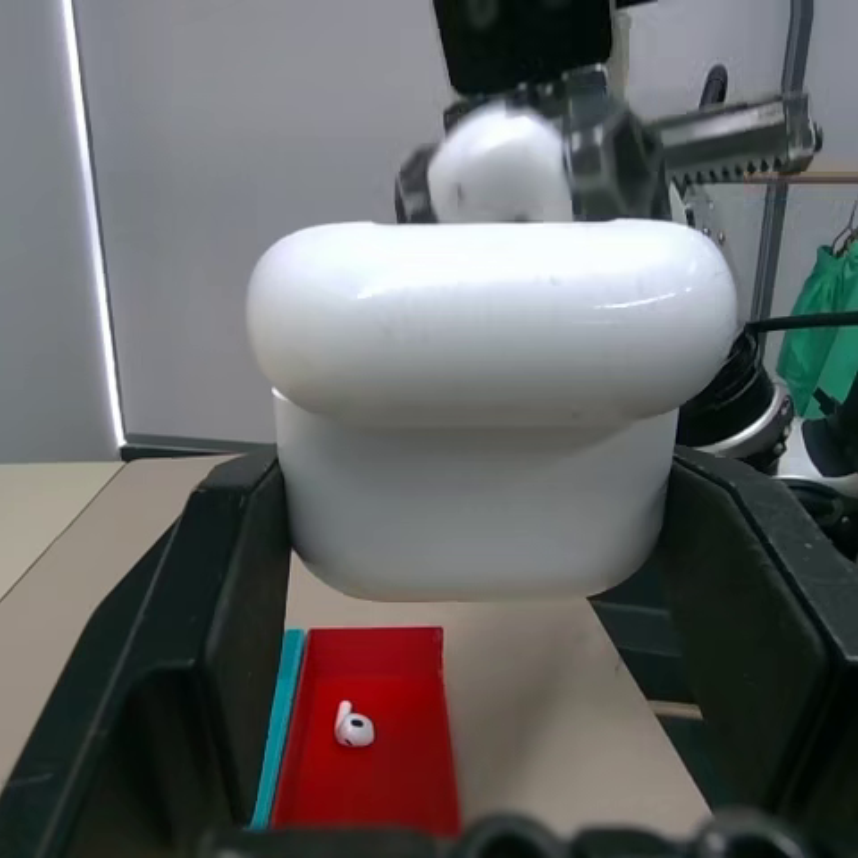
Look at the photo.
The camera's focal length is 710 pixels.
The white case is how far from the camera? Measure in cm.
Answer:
Around 7.7 centimeters.
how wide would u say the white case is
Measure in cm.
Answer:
Around 4.7 centimeters.
